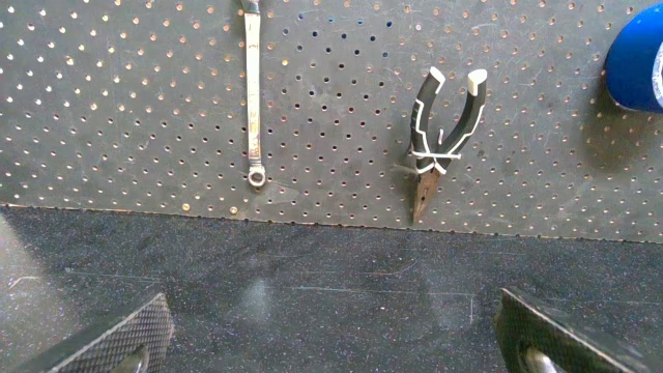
what's the in-plane offset to the pegboard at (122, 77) from the tool tip's line
[centimetres] Use a full sentence.
Answer:
Lining the jaws up with the pegboard requires a translation of 20.4 centimeters left and 2.7 centimeters up.
What would it take, sideways and vertically, for the arm to point at the blue tape roll? [centimetres] Use a full sentence.
Answer:
Aiming the tool tip at the blue tape roll without moving forward requires 25.0 centimeters right and 4.3 centimeters up.
tool tip to the wrench, distance please
[centimetres] Use a full sentence.
Answer:
The straight-line distance between the gripper tips and the wrench is 26.4 centimeters.
The pegboard is how far from the camera? [centimetres] Use a full sentence.
Answer:
The pegboard sits 31.1 centimeters from the camera.
How far does the blue tape roll lie from the point of view of this shot? [centimetres] Use a full sentence.
Answer:
The blue tape roll appears at a camera distance of 28.6 centimeters.
